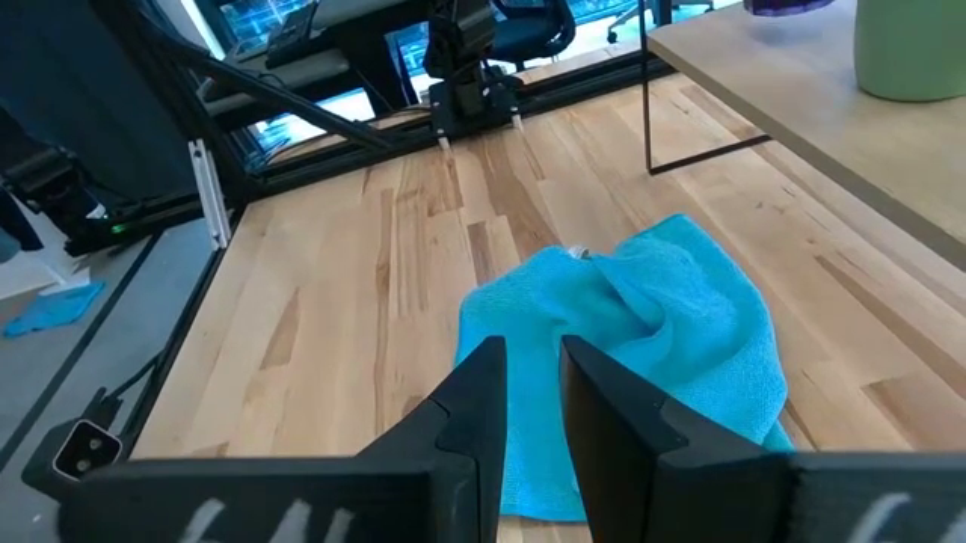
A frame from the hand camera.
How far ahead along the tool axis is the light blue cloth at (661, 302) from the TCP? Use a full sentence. Along the gripper's pointing direction, the light blue cloth at (661, 302) lies ahead of the fingertips by 0.201 m.
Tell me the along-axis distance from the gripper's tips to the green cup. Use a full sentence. The remaining forward travel before the fingers are even with the green cup is 0.164 m.
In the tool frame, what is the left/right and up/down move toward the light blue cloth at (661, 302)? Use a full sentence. To center the light blue cloth at (661, 302) on the tool axis, the gripper moves 0.101 m to the right and 0.077 m down.
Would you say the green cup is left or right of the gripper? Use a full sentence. To line up with the green cup, the gripper must shift right.
